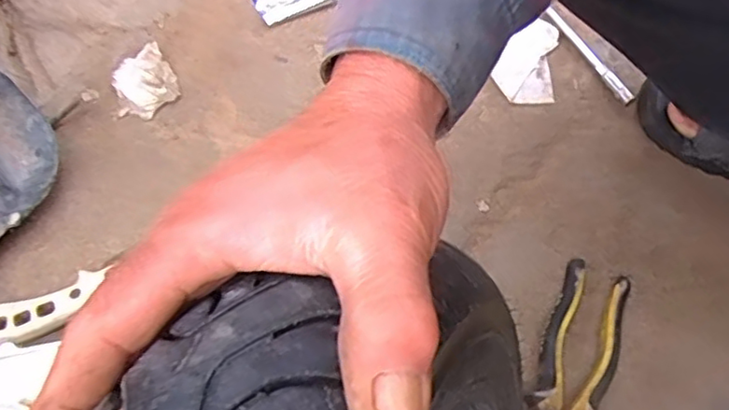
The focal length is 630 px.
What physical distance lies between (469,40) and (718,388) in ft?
1.28

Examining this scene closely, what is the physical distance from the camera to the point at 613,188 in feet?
1.76

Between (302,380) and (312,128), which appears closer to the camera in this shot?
(302,380)

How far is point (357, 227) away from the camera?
17.6 cm

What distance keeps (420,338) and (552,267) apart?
1.252 feet

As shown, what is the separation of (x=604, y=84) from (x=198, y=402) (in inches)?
20.67

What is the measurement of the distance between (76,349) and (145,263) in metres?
0.03

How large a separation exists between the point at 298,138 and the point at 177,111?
43.3 cm

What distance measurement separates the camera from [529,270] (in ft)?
1.68

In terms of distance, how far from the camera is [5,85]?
1.878 feet

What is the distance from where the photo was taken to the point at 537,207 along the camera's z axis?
0.53m

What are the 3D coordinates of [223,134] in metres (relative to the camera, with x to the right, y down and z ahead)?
(-0.128, -0.064, 0.586)

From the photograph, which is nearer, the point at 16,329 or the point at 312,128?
the point at 312,128

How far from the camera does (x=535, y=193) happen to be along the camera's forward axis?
541 mm

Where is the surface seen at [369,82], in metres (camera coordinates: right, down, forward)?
(0.002, -0.041, 0.214)

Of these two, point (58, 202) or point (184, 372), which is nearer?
point (184, 372)

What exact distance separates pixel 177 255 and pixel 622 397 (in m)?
0.40

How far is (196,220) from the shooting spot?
0.19 metres

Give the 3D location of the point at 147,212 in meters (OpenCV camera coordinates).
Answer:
(-0.182, 0.006, 0.545)

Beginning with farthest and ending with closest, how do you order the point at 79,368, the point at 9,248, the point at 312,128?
the point at 9,248 → the point at 312,128 → the point at 79,368

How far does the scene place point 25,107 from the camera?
0.56m

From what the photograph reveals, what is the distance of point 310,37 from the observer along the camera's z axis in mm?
628

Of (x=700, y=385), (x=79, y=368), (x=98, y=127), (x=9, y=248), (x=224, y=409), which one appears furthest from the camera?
(x=98, y=127)
